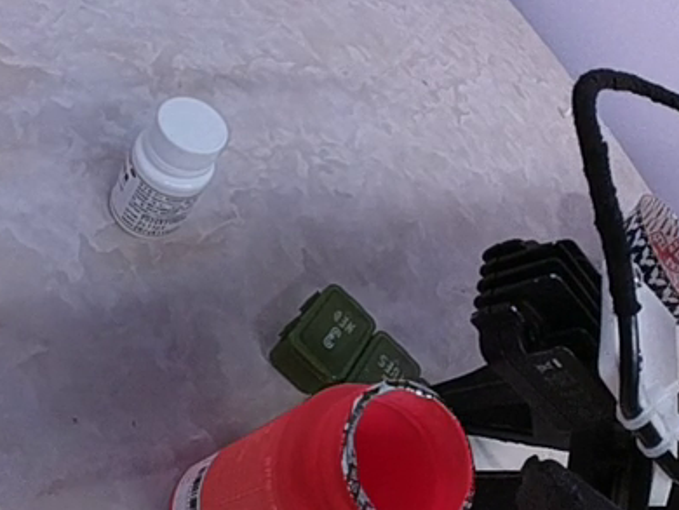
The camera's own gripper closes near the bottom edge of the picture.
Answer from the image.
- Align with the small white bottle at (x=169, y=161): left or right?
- left
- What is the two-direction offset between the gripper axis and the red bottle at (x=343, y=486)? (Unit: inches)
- right: 0.8 in and down: 1.0 in
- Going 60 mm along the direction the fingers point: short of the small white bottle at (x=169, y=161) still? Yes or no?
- yes
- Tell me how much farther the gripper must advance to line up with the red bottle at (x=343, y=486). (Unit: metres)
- 0.023 m
